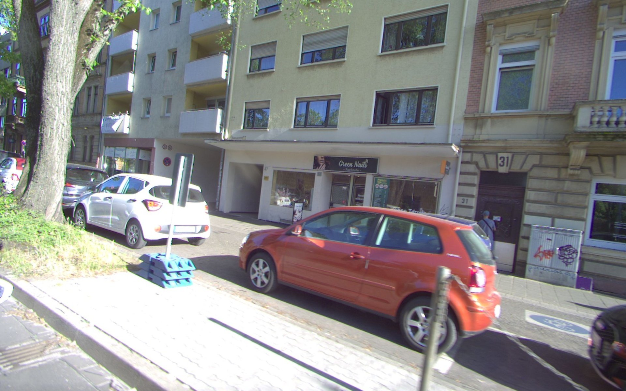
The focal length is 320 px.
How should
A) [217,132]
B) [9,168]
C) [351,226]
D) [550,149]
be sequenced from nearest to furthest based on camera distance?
[351,226], [550,149], [9,168], [217,132]

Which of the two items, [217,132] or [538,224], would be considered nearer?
[538,224]

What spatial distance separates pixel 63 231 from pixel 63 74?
8.62ft

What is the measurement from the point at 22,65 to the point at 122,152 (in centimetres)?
1864

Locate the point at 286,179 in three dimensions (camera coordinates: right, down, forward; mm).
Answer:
(-1451, -1237, 16707)

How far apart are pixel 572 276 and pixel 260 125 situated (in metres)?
13.8

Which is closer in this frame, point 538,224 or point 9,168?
point 538,224

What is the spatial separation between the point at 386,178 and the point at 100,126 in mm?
22965

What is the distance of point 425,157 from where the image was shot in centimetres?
1131

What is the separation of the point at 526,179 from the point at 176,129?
1793 centimetres

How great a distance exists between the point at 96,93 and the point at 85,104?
1.36 m

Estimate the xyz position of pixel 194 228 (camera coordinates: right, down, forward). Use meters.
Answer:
(-2.70, 0.53, 7.21)

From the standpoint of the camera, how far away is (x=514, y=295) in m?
7.50

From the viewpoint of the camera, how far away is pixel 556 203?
9.31 meters

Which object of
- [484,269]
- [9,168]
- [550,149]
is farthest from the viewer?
[9,168]

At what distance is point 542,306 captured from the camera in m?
6.90

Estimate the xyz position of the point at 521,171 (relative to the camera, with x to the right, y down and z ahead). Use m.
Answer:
(6.33, -0.97, 9.82)

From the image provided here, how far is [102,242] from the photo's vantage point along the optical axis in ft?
22.5

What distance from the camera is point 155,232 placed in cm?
621

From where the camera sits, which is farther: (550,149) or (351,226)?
(550,149)

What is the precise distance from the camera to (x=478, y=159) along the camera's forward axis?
10383mm

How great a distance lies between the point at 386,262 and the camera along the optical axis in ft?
12.5

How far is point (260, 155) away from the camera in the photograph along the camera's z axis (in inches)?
618
